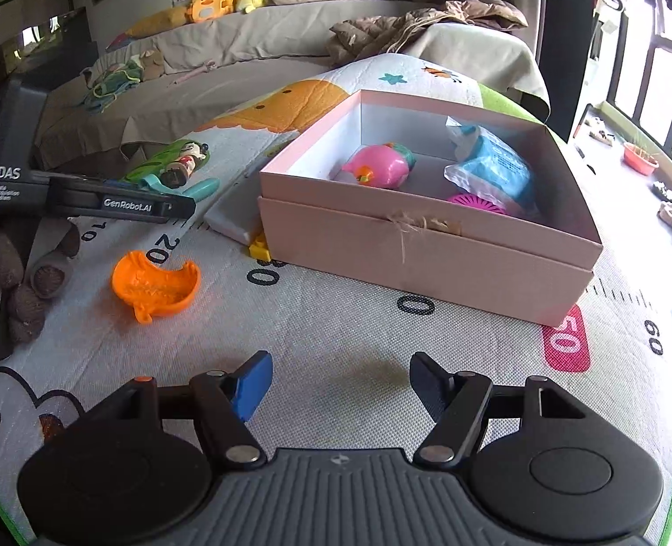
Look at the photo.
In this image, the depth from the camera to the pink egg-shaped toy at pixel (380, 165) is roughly 26.0cm.
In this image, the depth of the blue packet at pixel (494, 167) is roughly 20.8cm.
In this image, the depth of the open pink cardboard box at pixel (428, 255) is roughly 17.4cm.
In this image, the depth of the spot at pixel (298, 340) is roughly 18.2cm.
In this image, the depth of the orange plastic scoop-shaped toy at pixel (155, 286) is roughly 19.9cm.
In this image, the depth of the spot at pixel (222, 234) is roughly 25.1cm.
